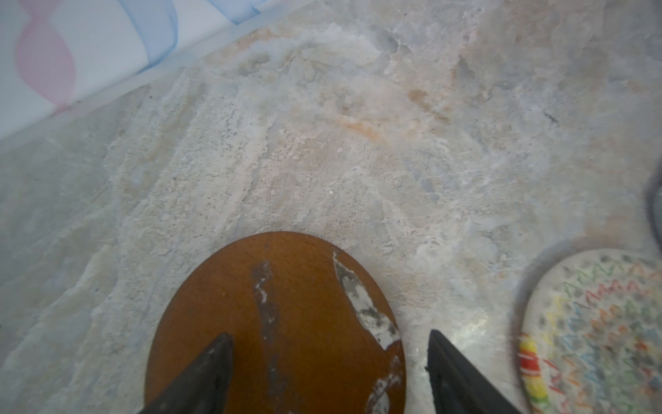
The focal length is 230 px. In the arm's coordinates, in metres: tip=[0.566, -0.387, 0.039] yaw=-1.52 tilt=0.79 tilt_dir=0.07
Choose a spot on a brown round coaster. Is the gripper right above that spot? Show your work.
Brown round coaster: pixel (272, 304)
Going straight down, the gripper lands at: (326, 341)
Offset right in the image: about -0.020 m
Offset up in the image: about 0.014 m
Image right, in the arm's axes = (cos(yaw), sin(yaw)) = (cos(-1.52), sin(-1.52)) = (0.051, -0.999)
Image up, in the arm's axes = (-sin(yaw), cos(yaw)) = (0.999, 0.051)
Move = offset right * image right + offset up * image up = -0.020 * (0.051, -0.999) + 0.014 * (0.999, 0.051) = (0.013, 0.021) m
New position = tip + move = (0.566, -0.387) + (0.013, 0.021) = (0.579, -0.366) m
Length of the move = sqrt(0.013^2 + 0.021^2) = 0.025 m
Lined up (within 0.02 m)? 0.025 >= 0.02, so no
